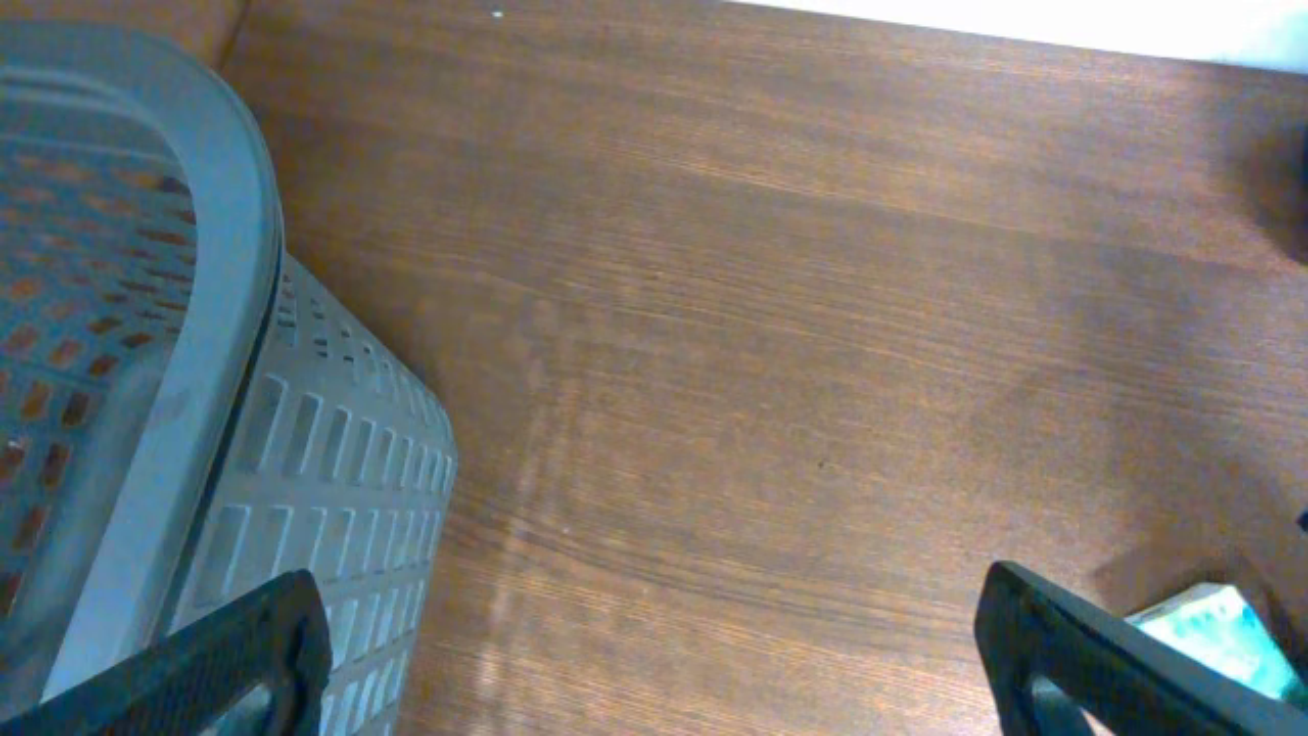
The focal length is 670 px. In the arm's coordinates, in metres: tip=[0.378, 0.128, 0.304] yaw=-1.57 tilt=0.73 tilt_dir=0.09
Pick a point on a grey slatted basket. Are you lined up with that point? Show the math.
Grey slatted basket: pixel (229, 456)
Going straight down, the gripper lands at: (698, 568)
Error right in the image ≈ -0.103 m
Error up in the image ≈ 0.028 m
Image right, in the arm's axes = (cos(yaw), sin(yaw)) = (cos(-1.57), sin(-1.57)) = (0.001, -1.000)
Image up, in the arm's axes = (-sin(yaw), cos(yaw)) = (1.000, 0.001)
Move = error right × image right + error up × image up = -0.103 × (0.001, -1.000) + 0.028 × (1.000, 0.001) = (0.028, 0.103) m
Target = tip + move = (0.378, 0.128) + (0.028, 0.103) = (0.406, 0.231) m
Distance to move = √(0.028² + 0.103²) = 0.107 m
Lined up (within 0.02 m)? 0.107 ≥ 0.02, so no
